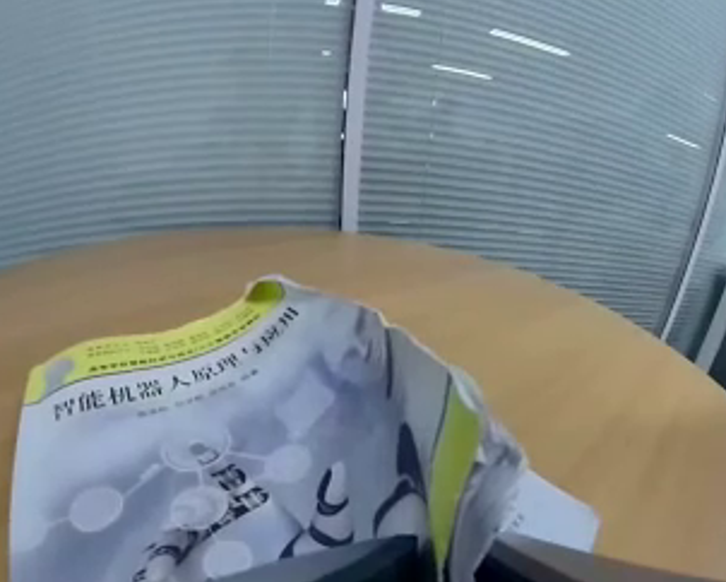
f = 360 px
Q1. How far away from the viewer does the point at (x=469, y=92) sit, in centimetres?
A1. 74.0

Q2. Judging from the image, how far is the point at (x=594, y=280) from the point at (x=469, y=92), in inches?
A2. 24.4

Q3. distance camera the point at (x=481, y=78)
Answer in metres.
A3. 0.731

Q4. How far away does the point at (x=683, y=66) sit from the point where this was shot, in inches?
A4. 28.6

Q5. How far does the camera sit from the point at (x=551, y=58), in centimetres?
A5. 72.1

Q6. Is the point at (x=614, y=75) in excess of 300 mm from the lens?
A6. Yes.

